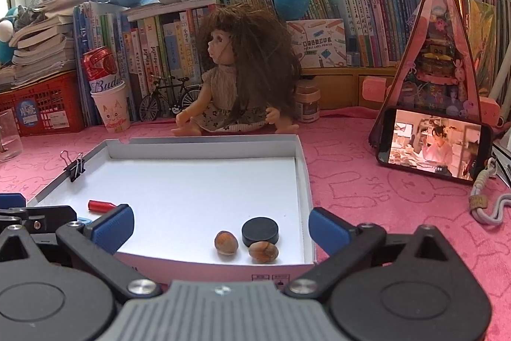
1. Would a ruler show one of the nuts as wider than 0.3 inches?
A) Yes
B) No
A
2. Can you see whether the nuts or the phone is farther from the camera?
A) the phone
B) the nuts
A
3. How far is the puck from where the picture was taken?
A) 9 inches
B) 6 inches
A
